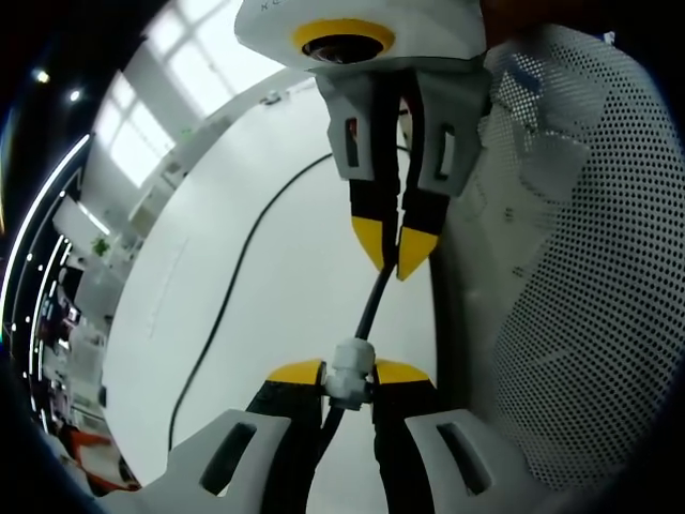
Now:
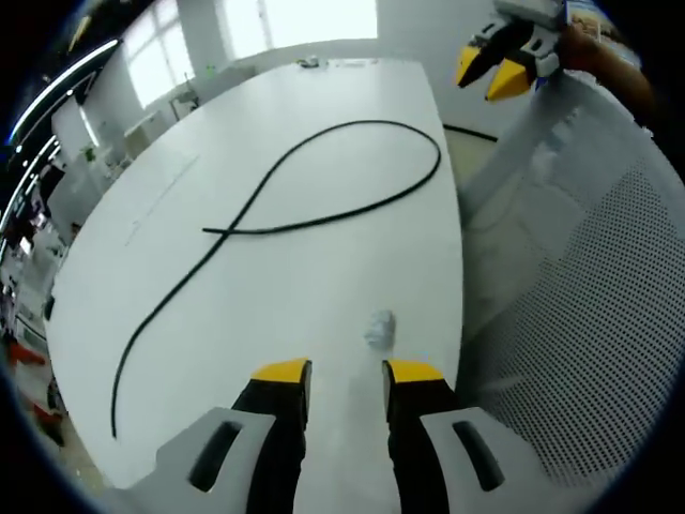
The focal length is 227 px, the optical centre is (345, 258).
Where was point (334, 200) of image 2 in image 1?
[301, 255]
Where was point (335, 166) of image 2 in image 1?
[299, 215]
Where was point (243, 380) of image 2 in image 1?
hidden
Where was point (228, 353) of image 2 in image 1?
hidden
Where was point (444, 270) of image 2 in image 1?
[416, 304]
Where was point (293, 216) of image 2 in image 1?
[270, 282]
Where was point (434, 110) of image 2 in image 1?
hidden
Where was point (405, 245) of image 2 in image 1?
[371, 287]
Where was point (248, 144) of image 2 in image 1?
[227, 211]
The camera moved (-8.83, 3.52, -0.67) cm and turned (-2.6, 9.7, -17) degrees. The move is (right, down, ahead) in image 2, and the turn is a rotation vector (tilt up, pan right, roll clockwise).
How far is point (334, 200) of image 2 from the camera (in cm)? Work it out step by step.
Match in image 1: (301, 255)
Lens distortion: small
With the camera's turn undone = (301, 255) rotated by (2.6, -9.7, 17) degrees = (264, 225)
Shift in x = 264 - 334 = -70 px
Pixels from centre = 264 - 345 = -81 px
Depth = (focal length * move right - pixels from centre * move ahead) / shift = (227 * (-8.83) - (-81) * (-0.67)) / (-70) = (-2004.41 - 54.27) / (-70) = -2058.68 / (-70) = 29.4 cm
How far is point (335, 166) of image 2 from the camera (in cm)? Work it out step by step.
Match in image 1: (299, 215)
Lens distortion: small
With the camera's turn undone = (299, 215) rotated by (2.6, -9.7, 17) degrees = (274, 184)
Shift in x = 274 - 335 = -61 px
Pixels from centre = 274 - 345 = -71 px
Depth = (focal length * move right - pixels from centre * move ahead) / shift = (227 * (-8.83) - (-71) * (-0.67)) / (-61) = (-2004.41 - 47.57) / (-61) = -2051.98 / (-61) = 33.6 cm
